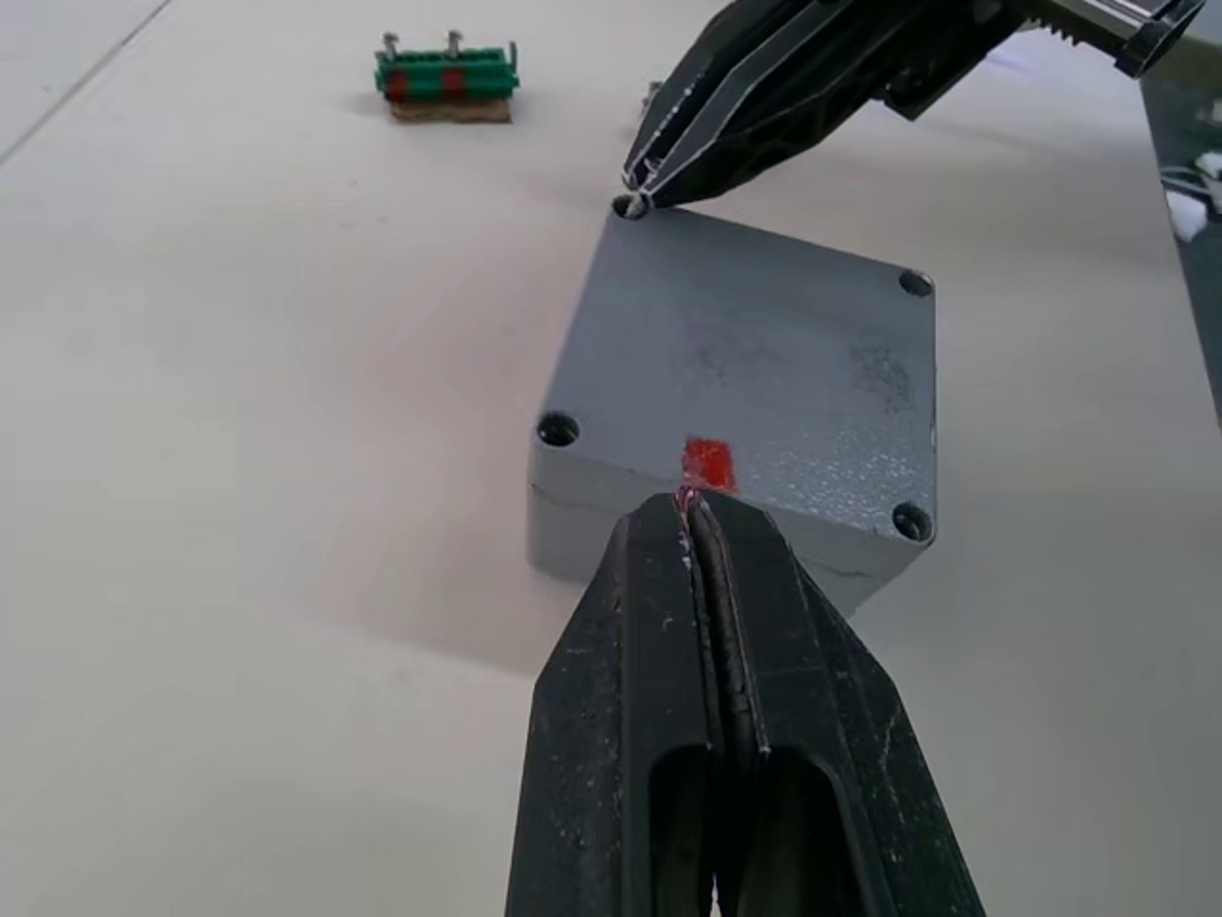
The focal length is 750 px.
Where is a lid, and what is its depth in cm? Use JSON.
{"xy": [766, 384], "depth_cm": 14.7}
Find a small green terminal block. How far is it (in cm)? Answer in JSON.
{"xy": [447, 81], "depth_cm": 25.4}
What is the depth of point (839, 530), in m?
0.134
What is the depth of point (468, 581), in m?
0.177
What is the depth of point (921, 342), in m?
0.159
